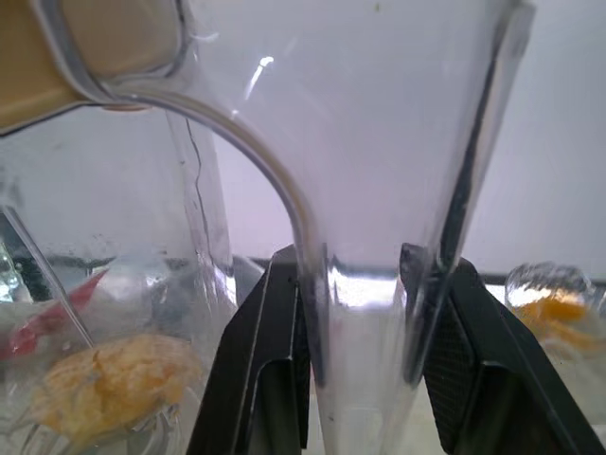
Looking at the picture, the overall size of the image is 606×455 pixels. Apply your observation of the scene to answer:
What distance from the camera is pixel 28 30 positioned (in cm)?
8.0

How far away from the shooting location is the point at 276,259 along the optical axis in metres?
0.073

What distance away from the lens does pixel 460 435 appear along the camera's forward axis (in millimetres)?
67

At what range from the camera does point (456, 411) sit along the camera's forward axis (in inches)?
2.62

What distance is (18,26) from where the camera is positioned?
0.077m

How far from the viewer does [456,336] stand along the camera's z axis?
64 mm

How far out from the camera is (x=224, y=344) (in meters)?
0.061
